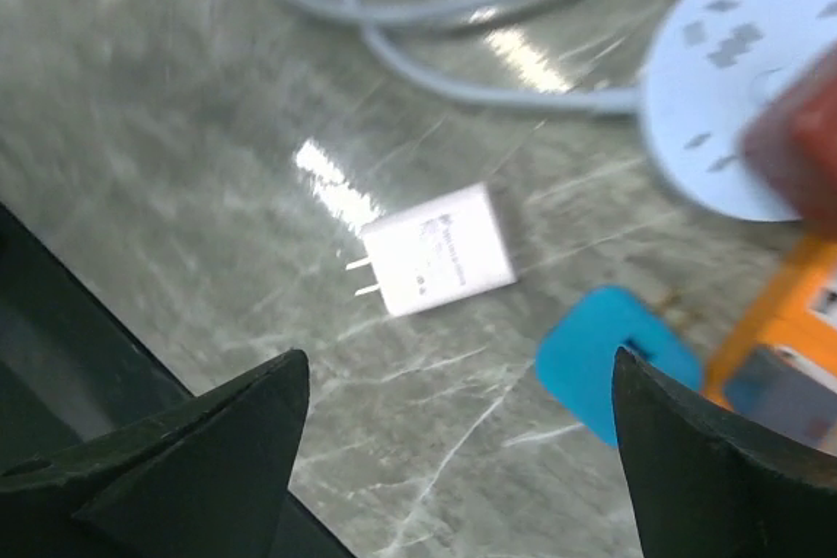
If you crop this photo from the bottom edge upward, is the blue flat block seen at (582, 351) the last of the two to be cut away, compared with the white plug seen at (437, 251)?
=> no
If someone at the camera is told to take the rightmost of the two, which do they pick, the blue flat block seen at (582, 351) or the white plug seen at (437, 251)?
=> the blue flat block
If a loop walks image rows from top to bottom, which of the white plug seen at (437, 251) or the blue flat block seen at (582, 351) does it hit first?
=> the white plug
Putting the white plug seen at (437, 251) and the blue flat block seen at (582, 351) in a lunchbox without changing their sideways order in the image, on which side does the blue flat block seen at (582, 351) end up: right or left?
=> right
